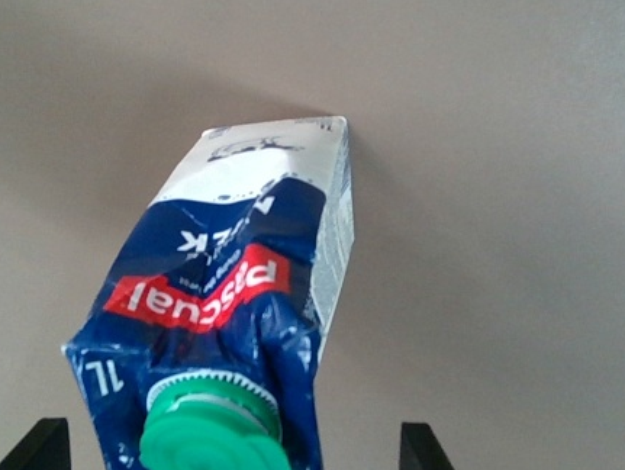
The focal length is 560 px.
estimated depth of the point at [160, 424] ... 11.6 cm
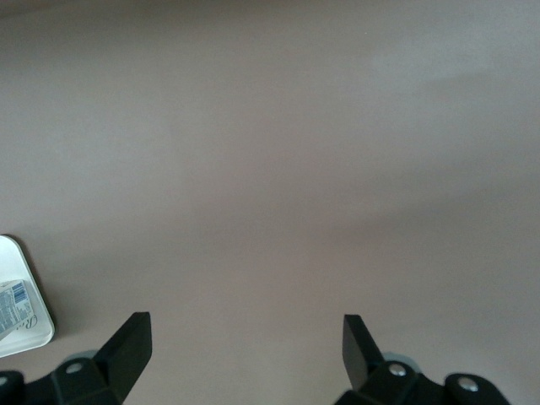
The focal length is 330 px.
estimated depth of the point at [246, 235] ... 58.7 cm
